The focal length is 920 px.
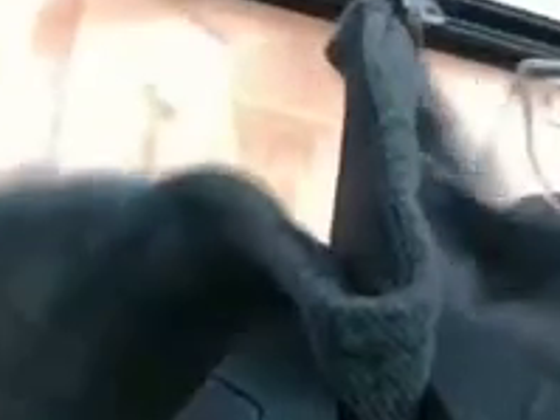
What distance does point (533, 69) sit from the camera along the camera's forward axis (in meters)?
0.697

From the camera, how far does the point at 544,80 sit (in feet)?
2.302

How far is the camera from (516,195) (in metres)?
0.568

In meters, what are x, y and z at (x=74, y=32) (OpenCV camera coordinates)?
(-0.121, -0.104, 0.523)

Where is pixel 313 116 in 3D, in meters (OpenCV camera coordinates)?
(0.020, -0.057, 0.551)

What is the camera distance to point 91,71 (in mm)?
503

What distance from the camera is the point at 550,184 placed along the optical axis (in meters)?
0.592

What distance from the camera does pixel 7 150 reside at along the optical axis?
433mm

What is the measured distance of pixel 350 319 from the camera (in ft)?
0.257

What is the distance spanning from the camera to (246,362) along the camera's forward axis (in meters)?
0.078

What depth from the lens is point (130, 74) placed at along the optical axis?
1.686 feet

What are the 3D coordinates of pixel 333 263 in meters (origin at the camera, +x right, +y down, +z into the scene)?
(0.006, 0.006, 0.106)
